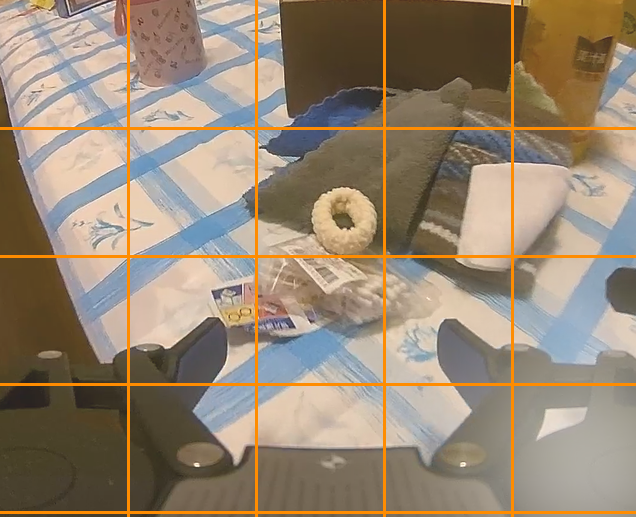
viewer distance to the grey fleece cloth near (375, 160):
30.7cm
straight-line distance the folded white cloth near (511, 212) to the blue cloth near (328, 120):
15.6cm
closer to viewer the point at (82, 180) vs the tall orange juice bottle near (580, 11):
the tall orange juice bottle near (580, 11)
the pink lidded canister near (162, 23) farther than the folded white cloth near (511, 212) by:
16.7cm
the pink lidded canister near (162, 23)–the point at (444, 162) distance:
35.3cm
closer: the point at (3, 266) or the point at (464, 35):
the point at (464, 35)
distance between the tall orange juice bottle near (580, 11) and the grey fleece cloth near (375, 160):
21.0cm
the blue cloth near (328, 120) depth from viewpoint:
33.5cm
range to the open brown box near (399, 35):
35.8cm
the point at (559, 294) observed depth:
27.7cm
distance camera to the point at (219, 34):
58.1cm
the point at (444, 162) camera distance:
30.5cm
